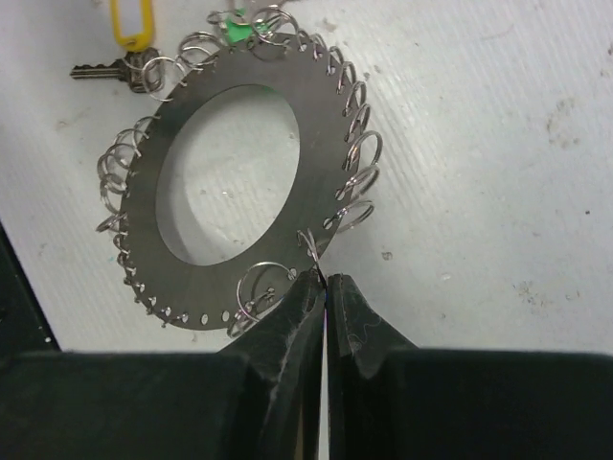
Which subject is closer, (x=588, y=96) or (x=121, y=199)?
(x=588, y=96)

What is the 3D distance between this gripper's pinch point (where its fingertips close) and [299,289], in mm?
28

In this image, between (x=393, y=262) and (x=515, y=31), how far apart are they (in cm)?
13.3

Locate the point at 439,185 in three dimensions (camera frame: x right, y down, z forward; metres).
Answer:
(0.069, -0.023, 0.212)

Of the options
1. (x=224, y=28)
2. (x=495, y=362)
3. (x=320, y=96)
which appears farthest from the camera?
(x=224, y=28)

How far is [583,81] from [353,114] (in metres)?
0.121

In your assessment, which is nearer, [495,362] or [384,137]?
[495,362]

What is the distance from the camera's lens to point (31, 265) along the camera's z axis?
0.248 meters

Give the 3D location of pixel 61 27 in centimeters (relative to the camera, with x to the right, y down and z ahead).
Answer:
(-13.5, -11.2, 23.6)

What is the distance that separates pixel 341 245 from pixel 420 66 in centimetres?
10.2

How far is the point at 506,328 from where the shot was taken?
212mm

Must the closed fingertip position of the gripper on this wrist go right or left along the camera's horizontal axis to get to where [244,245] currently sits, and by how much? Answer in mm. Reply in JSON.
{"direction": "left", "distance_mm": 40}

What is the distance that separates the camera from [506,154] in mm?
207

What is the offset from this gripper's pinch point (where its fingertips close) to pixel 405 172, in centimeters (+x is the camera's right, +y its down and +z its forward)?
(4.5, -4.8, 6.5)

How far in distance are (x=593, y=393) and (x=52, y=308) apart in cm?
27.7

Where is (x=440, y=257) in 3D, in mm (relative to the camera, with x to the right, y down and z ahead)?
(70, 14, 215)

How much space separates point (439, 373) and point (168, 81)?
0.233 metres

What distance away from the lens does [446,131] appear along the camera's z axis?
0.210m

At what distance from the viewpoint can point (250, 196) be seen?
0.744 ft

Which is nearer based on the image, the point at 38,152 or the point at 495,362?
the point at 495,362

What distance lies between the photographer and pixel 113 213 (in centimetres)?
23.9

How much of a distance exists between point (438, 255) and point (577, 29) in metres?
0.133

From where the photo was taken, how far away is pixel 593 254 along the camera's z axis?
203 mm

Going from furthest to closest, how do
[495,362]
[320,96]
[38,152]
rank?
[38,152]
[320,96]
[495,362]

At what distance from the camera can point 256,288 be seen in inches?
7.88

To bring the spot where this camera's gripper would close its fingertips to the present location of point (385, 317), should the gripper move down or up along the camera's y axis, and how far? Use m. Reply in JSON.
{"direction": "down", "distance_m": 0.029}

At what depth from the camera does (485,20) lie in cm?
20.4
